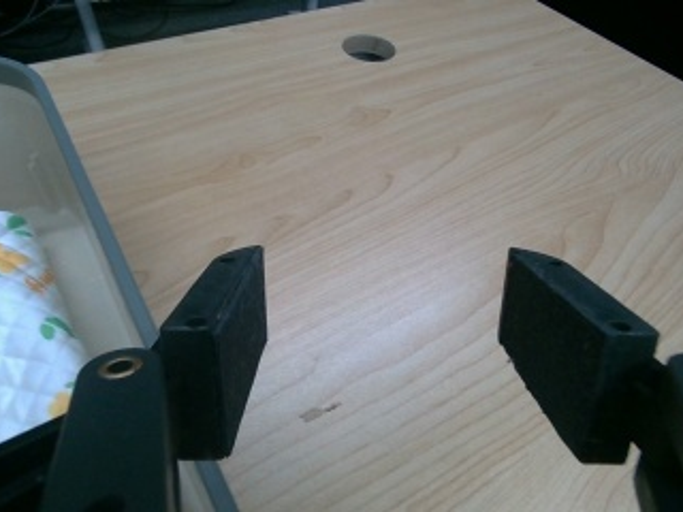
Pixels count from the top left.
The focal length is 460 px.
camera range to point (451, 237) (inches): 11
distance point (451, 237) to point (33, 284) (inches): 9
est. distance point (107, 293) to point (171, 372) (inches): 7
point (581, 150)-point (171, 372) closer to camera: point (171, 372)
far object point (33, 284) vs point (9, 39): point (9, 39)
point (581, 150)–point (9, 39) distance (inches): 72
